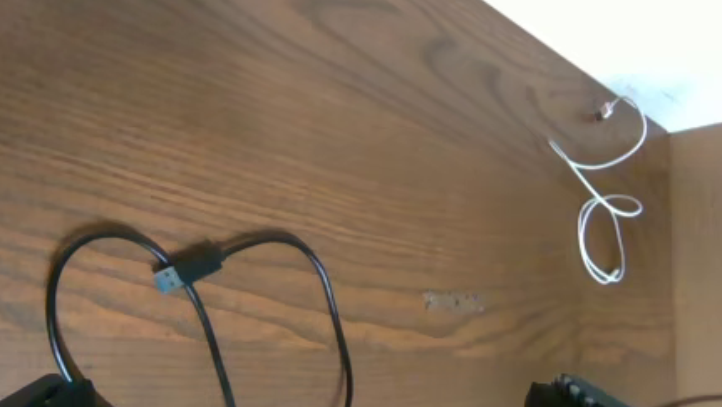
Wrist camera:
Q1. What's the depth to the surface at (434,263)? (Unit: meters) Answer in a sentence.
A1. The surface at (434,263) is at a depth of 0.471 m.

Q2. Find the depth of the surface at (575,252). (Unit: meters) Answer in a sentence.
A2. Looking through the camera, the surface at (575,252) is about 0.640 m away.

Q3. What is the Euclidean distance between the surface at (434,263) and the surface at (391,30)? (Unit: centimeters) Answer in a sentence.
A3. The distance of the surface at (434,263) from the surface at (391,30) is about 20.0 cm.

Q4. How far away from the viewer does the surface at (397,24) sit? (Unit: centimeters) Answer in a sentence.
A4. The camera is separated from the surface at (397,24) by 47.2 cm.

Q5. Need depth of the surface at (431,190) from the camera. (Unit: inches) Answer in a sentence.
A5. The camera sees the surface at (431,190) at a depth of 18.8 in.

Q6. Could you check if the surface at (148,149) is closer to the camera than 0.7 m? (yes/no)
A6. Yes

